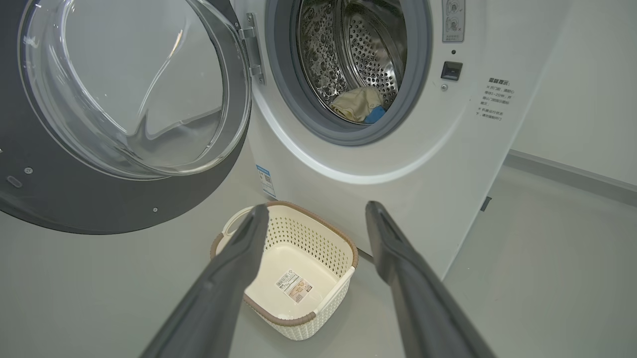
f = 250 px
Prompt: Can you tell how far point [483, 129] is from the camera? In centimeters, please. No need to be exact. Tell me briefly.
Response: I'd estimate 31 cm.

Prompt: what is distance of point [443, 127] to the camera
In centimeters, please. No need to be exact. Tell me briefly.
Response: Its depth is about 35 cm.

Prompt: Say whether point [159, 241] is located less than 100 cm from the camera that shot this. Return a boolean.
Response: true

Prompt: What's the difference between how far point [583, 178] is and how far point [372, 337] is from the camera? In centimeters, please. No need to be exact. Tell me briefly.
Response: I'd say 32 cm.

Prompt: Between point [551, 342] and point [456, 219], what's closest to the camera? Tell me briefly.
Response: Point [456, 219], by the look of it.

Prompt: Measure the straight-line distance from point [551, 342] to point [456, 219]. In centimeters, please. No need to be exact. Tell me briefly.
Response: I get 36 cm.

